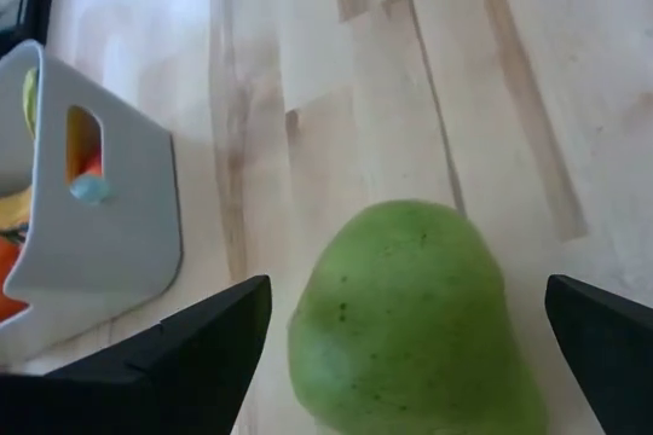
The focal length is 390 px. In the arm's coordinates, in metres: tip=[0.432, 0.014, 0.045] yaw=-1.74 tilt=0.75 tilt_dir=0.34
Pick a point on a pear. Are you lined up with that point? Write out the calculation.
Pear: pixel (408, 315)
Going straight down, the gripper lands at: (412, 289)
Gap right in the picture ≈ 0.000 m
Gap up in the picture ≈ -0.007 m
Picture right, in the arm's axes = (cos(yaw), sin(yaw)) = (cos(-1.74), sin(-1.74)) = (-0.168, -0.986)
Picture up, in the arm's axes = (-sin(yaw), cos(yaw)) = (0.986, -0.168)
Move = gap right * picture right + gap up * picture up = 0.000 * (-0.168, -0.986) + (-0.007) * (0.986, -0.168) = (-0.007, 0.001) m
New position = tip + move = (0.432, 0.014) + (-0.007, 0.001) = (0.425, 0.015) m
Distance to move = sqrt((-0.007)^2 + 0.001^2) = 0.007 m
Lined up (within 0.02 m)? 0.007 < 0.02, so yes
